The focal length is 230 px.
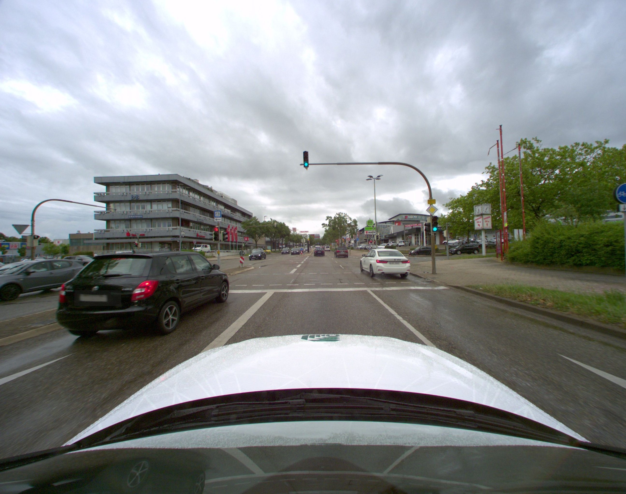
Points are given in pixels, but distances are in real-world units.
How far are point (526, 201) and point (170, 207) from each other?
58.8 meters

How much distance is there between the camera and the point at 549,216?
12.2 meters

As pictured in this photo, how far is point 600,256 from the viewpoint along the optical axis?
30.4ft

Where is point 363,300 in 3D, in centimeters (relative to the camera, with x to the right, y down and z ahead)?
(128, 152, 656)

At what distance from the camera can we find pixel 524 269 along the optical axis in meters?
11.2

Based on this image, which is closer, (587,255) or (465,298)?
(465,298)

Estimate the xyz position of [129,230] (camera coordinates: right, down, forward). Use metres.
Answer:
(-40.52, -3.15, 50.37)

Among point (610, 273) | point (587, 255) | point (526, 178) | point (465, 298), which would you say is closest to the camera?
point (465, 298)

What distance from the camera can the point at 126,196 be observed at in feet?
161

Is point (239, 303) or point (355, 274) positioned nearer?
point (239, 303)

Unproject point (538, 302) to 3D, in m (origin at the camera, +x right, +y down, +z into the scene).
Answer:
(5.41, 1.38, 5.73)

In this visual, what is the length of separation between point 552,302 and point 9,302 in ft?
54.3

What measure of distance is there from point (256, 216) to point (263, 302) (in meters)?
57.3

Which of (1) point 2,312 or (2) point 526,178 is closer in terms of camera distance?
(1) point 2,312

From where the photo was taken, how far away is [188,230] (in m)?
52.8

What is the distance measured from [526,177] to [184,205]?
59.7 metres

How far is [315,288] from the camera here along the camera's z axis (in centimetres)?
832

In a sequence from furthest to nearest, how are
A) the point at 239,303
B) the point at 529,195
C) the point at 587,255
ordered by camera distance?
the point at 529,195 > the point at 587,255 > the point at 239,303

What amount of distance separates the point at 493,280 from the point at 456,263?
8571 mm

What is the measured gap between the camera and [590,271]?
949 cm

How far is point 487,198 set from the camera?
81.2ft

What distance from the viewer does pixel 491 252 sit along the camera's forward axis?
77.9ft

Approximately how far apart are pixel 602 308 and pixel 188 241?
61931 millimetres
